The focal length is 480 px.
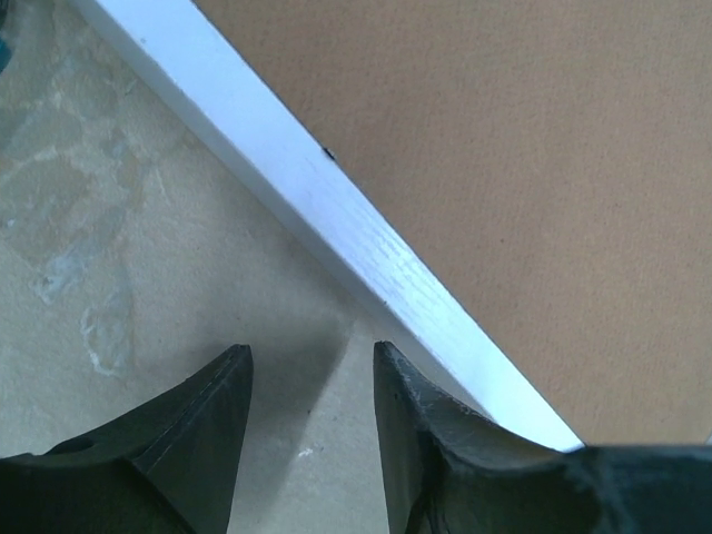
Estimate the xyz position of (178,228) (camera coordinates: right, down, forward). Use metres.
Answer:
(-0.053, -0.011, 0.141)

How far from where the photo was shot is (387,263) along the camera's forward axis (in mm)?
147

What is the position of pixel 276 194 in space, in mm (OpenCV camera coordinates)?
(-23, -21, 136)

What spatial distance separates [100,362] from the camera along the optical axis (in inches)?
5.29

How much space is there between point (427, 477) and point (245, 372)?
0.244ft

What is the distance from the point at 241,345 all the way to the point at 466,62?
128 mm

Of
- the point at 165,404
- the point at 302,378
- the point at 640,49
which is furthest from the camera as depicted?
the point at 640,49

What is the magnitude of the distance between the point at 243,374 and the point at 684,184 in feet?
0.701

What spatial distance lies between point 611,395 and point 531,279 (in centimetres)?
6.9

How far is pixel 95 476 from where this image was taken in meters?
0.049

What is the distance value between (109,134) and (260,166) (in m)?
0.045

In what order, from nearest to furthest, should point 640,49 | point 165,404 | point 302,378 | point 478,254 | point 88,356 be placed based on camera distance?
point 165,404, point 88,356, point 302,378, point 478,254, point 640,49

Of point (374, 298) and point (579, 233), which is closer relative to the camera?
point (374, 298)

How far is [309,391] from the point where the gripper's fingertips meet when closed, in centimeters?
1.9

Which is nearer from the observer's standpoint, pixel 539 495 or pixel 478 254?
pixel 539 495

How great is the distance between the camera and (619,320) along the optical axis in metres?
0.210

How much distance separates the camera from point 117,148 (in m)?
0.134

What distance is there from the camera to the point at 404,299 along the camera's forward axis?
0.151 meters

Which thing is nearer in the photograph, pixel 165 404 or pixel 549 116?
pixel 165 404

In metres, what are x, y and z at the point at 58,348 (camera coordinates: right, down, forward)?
(-0.084, 0.023, 0.130)

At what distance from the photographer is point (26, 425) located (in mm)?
128

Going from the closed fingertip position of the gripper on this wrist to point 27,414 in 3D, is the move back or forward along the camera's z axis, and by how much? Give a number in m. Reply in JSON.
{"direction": "back", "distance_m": 0.020}

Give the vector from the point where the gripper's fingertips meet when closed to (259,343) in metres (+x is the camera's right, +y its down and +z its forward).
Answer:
(-0.017, -0.002, 0.004)

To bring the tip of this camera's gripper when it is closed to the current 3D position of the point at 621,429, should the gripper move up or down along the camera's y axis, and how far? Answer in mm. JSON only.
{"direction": "down", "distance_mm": 46}

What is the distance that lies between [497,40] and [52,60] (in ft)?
0.487

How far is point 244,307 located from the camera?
5.88 inches

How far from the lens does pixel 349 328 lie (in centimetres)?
16.3
